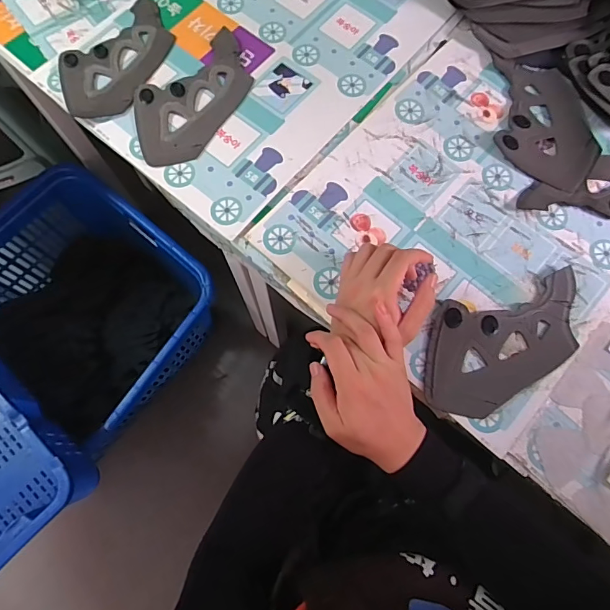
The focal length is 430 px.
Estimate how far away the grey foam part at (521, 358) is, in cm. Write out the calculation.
Edges: (426, 346), (578, 346)
Real span ≈ 17.6 cm
Span in the image = 578 - 426 = 152 px
Depth = focal length · real span / span in the image = 430 · 17.6 / 152 = 49.8 cm
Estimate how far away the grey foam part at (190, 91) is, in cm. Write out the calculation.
Edges: (141, 152), (249, 74)
Real span ≈ 18.4 cm
Span in the image = √((249 - 141)² + (152 - 74)²) = 133 px
Depth = focal length · real span / span in the image = 430 · 18.4 / 133 = 59.5 cm
